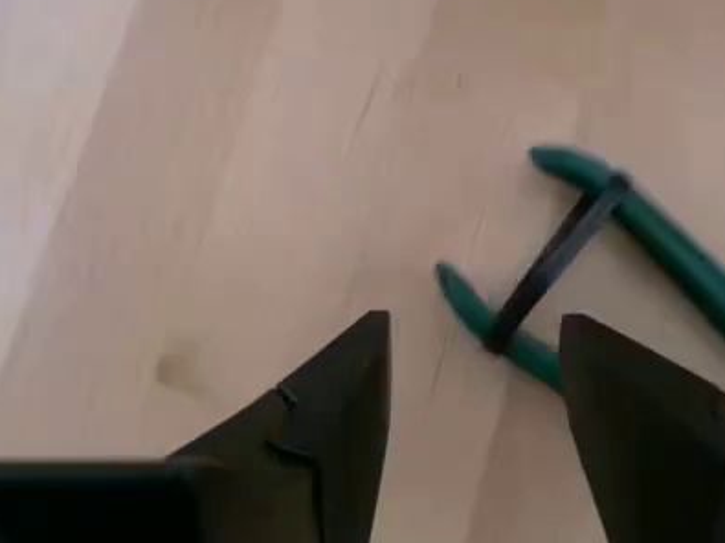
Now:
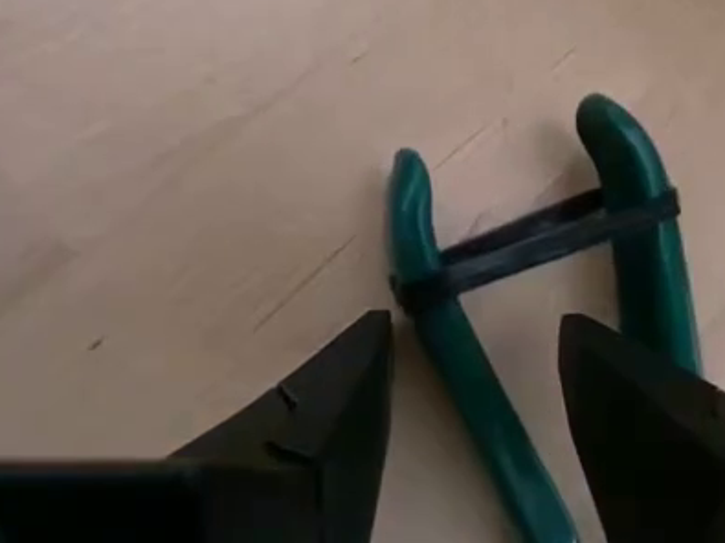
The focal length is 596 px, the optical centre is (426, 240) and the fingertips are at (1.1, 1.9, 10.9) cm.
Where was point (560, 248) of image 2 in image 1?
[569, 254]
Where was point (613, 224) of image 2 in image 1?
[589, 218]
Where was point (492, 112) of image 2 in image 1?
[482, 194]
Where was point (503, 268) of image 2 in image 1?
[535, 289]
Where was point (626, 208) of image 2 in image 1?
[595, 202]
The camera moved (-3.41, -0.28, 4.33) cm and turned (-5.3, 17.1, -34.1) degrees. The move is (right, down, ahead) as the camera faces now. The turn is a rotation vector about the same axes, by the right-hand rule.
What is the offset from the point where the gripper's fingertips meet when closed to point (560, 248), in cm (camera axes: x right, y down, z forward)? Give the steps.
In image 1: (569, 254)
Lens distortion: small
With the camera's turn undone = (569, 254) rotated by (5.3, -17.1, 34.1) degrees = (383, 227)
Parallax in x = 383 - 560 = -177 px
Pixels from centre = 383 - 426 = -43 px
Depth = (focal length * move right - pixels from centre * move ahead) / parallax = (596 * (-3.41) - (-43) * 4.33) / (-177) = (-2032.36 - (-186.19)) / (-177) = -1846.17 / (-177) = 10.4 cm
Right of the camera = (x - centre x) * depth / focal length = (560 - 426) * 10.4 / 596 = 2.3 cm
Down from the camera = (y - centre y) * depth / focal length = (248 - 240) * 10.4 / 596 = 0.1 cm
From the fingertips = (right, down, depth) - fingertips = (2.3, 0.1, 10.4) - (1.1, 1.9, 10.9) = (1.2, -1.8, -0.5) cm
Between the fingers? maybe
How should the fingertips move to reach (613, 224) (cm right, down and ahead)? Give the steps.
In image 1: (589, 218)
Lens distortion: small
With the camera's turn undone = (589, 218) rotated by (5.3, -17.1, 34.1) degrees = (418, 209)
Parallax in x = 418 - 613 = -195 px
Pixels from centre = 418 - 426 = -8 px
Depth = (focal length * move right - pixels from centre * move ahead) / parallax = (596 * (-3.41) - (-8) * 4.33) / (-195) = (-2032.36 - (-34.64)) / (-195) = -1997.72 / (-195) = 10.2 cm
Right of the camera = (x - centre x) * depth / focal length = (613 - 426) * 10.2 / 596 = 3.2 cm
Down from the camera = (y - centre y) * depth / focal length = (224 - 240) * 10.2 / 596 = -0.3 cm
From the fingertips = (right, down, depth) - fingertips = (3.2, -0.3, 10.2) - (1.1, 1.9, 10.9) = (2.1, -2.2, -0.7) cm
Between the fingers? no
